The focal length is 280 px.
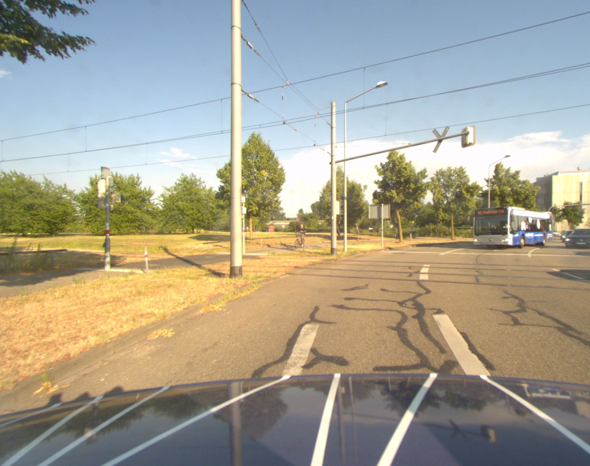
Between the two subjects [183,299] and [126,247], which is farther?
[126,247]

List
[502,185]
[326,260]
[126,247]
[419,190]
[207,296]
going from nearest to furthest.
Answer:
1. [207,296]
2. [326,260]
3. [419,190]
4. [126,247]
5. [502,185]

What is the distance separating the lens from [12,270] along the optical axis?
11502 mm

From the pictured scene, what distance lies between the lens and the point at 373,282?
8.50 m

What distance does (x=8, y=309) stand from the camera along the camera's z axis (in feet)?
22.2

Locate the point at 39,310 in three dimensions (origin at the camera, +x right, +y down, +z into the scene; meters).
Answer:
(-4.99, 1.54, 6.54)

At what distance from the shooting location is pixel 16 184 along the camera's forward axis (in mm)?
40129

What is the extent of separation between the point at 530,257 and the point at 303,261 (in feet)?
39.5

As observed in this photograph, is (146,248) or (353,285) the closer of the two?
(353,285)

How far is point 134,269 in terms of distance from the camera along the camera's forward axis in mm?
13447

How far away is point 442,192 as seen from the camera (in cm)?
3067

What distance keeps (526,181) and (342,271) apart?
35.8 meters

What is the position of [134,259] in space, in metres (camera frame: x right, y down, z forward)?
(-8.91, 1.49, 17.81)

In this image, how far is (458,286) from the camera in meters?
7.35

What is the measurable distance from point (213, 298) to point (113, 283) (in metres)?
4.24

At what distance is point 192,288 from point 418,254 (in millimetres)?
13989

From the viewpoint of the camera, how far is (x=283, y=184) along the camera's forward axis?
976 inches

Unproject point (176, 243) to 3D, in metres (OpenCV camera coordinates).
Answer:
(-10.25, 0.91, 27.31)

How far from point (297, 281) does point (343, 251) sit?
1020 centimetres

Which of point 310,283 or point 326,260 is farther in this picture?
point 326,260

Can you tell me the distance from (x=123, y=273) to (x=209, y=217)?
37.7 m

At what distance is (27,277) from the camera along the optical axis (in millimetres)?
11417

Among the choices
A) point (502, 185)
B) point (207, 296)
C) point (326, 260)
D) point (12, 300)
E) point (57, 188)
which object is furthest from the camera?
point (57, 188)
